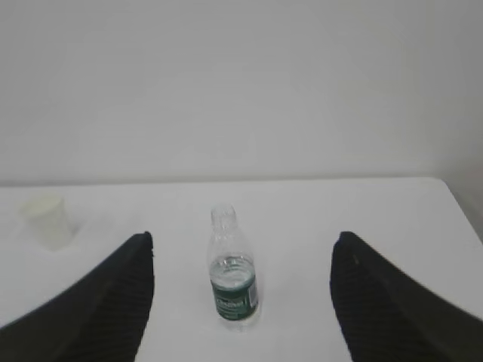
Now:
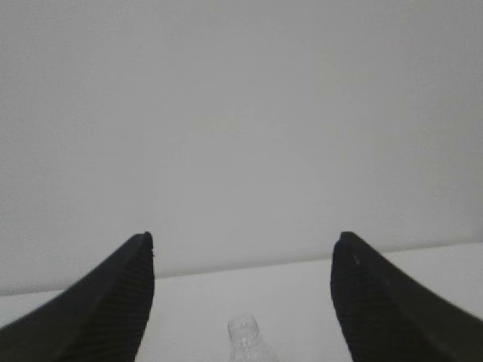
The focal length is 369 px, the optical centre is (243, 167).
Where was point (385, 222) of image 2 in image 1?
[341, 147]
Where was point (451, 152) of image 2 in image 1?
[406, 89]
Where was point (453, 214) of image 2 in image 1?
[399, 145]
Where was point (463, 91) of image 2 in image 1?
[425, 32]
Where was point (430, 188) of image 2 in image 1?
[384, 120]
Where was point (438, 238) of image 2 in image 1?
[384, 165]
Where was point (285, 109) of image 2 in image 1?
[265, 32]
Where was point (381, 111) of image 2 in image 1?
[351, 44]
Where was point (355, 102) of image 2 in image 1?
[330, 32]
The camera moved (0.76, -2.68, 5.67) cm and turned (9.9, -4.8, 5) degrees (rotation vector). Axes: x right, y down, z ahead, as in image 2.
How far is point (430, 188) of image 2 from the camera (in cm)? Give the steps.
Match in image 1: (384, 120)
Lens distortion: small
With the camera's turn undone = (384, 120) rotated by (-9.9, 4.8, -5) degrees = (417, 170)
Disparity in y = 170 − 188 = -18 px
Pixels from centre = 170 − 167 = 3 px
Depth = (focal length × move down − pixels from centre × move ahead) / disparity = (369 × (-2.68) − 3 × 5.67) / (-18) = (-988.92 − 17.01) / (-18) = -1005.93 / (-18) = 55.9 cm
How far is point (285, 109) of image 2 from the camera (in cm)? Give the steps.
Match in image 1: (265, 32)
Lens distortion: small
With the camera's turn undone = (265, 32) rotated by (-9.9, 4.8, -5) degrees = (286, 97)
Disparity in y = 97 − 109 = -12 px
Pixels from centre = 97 − 167 = -70 px
Depth = (focal length × move down − pixels from centre × move ahead) / disparity = (369 × (-2.68) − (-70) × 5.67) / (-12) = (-988.92 − (-396.9)) / (-12) = -592.02 / (-12) = 49.3 cm
